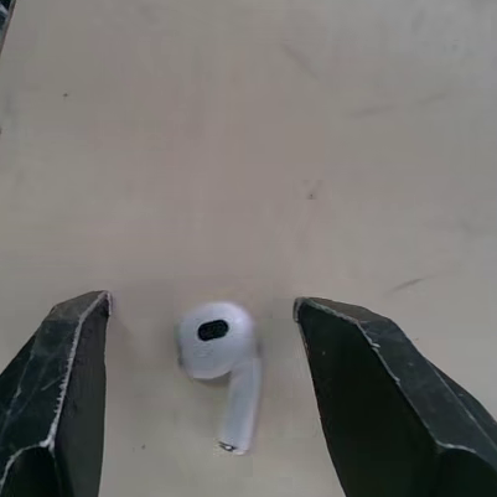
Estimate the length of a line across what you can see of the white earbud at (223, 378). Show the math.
Physical span ≈ 3.1 cm
Opposite edges: (209, 303), (239, 454)
Span in the image = sqrt((239 - 209)^2 + (454 - 303)^2) = 154 px
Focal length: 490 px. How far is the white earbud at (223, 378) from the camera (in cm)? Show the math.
Distance = focal length * physical span / span in the image = 490 * 3.1 / 154 = 9.9 cm
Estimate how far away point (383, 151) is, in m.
0.106
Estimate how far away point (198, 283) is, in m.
0.103
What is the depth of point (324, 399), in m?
0.097
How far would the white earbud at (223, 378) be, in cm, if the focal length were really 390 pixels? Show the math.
Distance = focal length * physical span / span in the image = 390 * 3.1 / 154 = 7.9 cm
